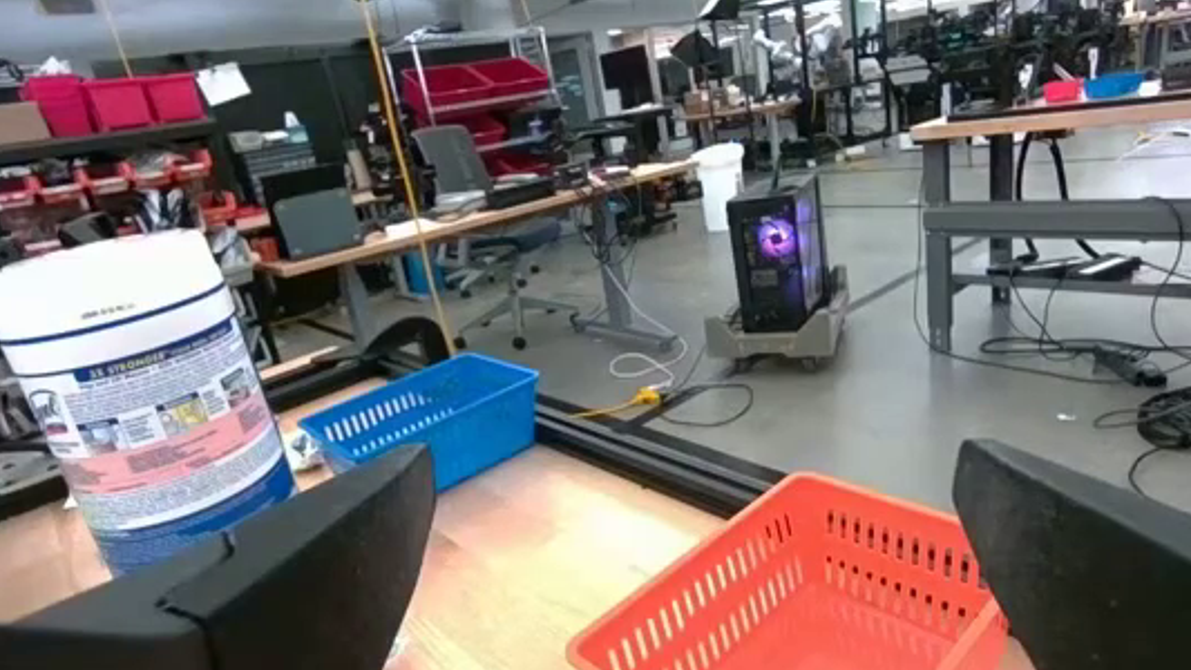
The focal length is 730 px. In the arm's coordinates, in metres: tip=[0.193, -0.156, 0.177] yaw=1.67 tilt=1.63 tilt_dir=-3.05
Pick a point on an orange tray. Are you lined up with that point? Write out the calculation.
Orange tray: pixel (814, 633)
Where the gripper would land if lowered straight down: below the picture
Gap right in the picture ≈ 0.044 m
Gap up in the picture ≈ 0.179 m
Picture right, in the arm's axes = (cos(yaw), sin(yaw)) = (cos(1.67), sin(1.67)) = (-0.099, 0.995)
Picture up, in the arm's axes = (-sin(yaw), cos(yaw)) = (-0.995, -0.099)
Move = gap right × picture right + gap up × picture up = 0.044 × (-0.099, 0.995) + 0.179 × (-0.995, -0.099) = (-0.182, 0.026) m
Goal = tip + move = (0.193, -0.156) + (-0.182, 0.026) = (0.011, -0.130) m
Length of the move = √((-0.182)² + 0.026²) = 0.184 m
Lined up (within 0.02 m)? 0.184 ≥ 0.02, so no
